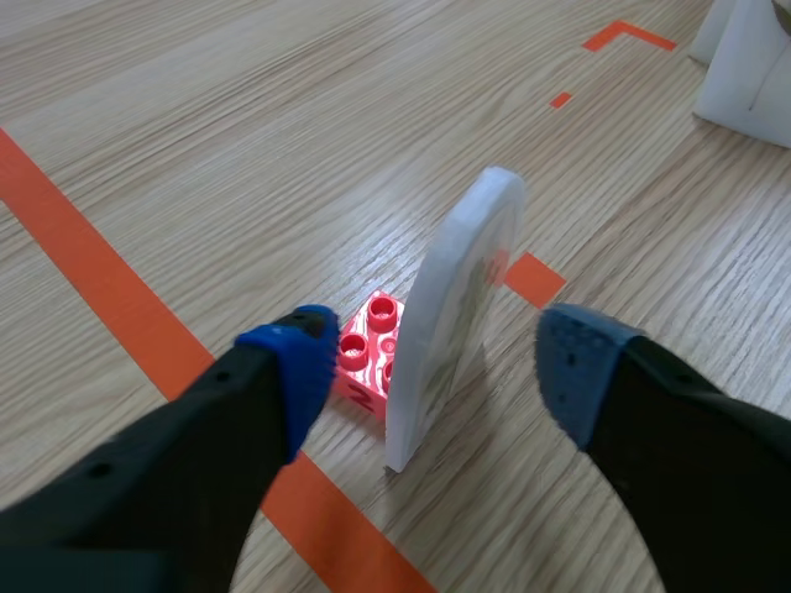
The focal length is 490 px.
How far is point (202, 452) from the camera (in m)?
0.078
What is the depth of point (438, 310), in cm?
8.8
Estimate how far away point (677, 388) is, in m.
0.085
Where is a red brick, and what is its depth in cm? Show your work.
Position in the image: (372, 352)
Endpoints: (358, 403), (377, 290)
Apparent size = √((377 − 358)² + (403 − 290)²) = 115 px
Real size ≈ 3.6 cm
Depth = focal length × real size ÷ apparent size = 490 × 3.6 ÷ 115 = 15.3 cm
